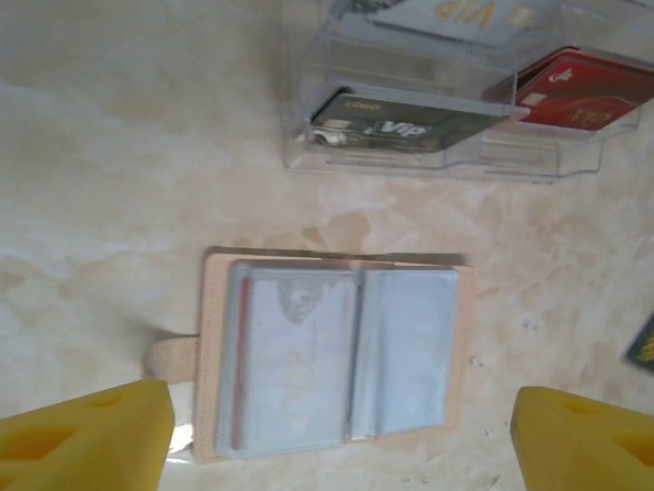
Q: I want to know the distance between the gripper fingertips and the silver VIP card near (457, 8).
A: 0.156 meters, roughly.
Q: how much to nudge the hand left or right for the dark VIP card near (402, 123)
A: Best guess: 0.027 meters to the right.
Q: Alignment to the red card near (588, 89), two components please: lateral and vertical.
A: 0.123 meters to the right and 0.049 meters up, roughly.
Q: How much more must the gripper move forward for its fingers to be level with the red card near (588, 89)?
A: 0.160 meters more.
Q: Lateral shift needed to align the end effector with the card holder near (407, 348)?
A: 0.037 meters to the right, roughly.
Q: is it lined up with the pale credit card marked VIP within 0.04 meters or not
A: No.
Q: In the camera on the hand, the dark VIP card near (402, 123) is how much up or down from the gripper center line?
A: It's 0.036 meters up.
